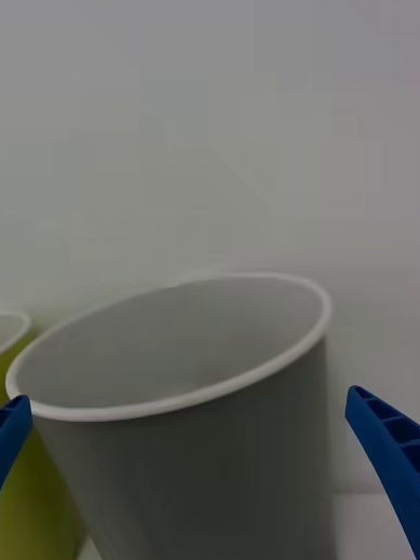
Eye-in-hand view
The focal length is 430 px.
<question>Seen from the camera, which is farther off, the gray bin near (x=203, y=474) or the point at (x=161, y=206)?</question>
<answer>point at (x=161, y=206)</answer>
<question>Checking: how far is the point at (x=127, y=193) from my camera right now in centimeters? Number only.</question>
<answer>35.8</answer>
